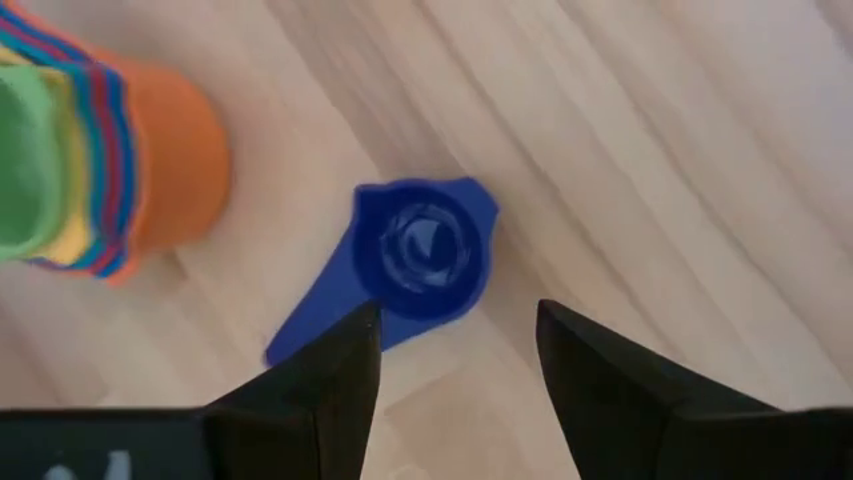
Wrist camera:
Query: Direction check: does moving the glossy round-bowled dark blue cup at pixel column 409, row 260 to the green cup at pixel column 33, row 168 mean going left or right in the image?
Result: Left
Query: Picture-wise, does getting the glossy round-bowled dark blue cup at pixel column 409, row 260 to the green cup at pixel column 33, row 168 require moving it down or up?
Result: Up
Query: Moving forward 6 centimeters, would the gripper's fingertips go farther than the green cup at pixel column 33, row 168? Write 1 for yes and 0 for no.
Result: 1
